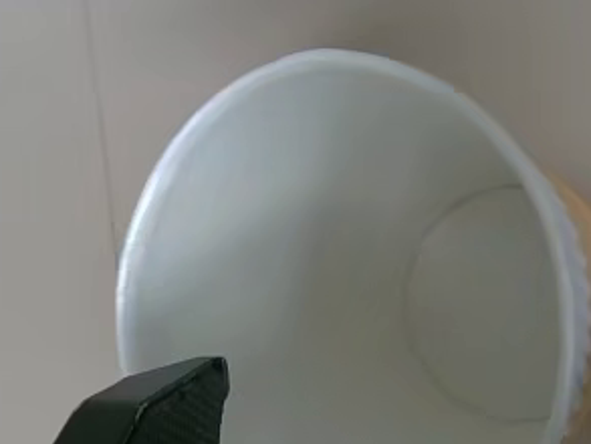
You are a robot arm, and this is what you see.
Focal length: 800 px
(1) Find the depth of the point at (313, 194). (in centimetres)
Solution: Approx. 15.1 centimetres.
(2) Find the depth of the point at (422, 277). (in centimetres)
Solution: Approx. 19.5 centimetres.
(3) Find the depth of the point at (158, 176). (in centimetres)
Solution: Approx. 13.1 centimetres.
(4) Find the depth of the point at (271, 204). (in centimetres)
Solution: Approx. 14.6 centimetres.
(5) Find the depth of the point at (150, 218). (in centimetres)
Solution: Approx. 13.3 centimetres.
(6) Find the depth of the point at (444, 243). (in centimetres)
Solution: Approx. 19.1 centimetres.
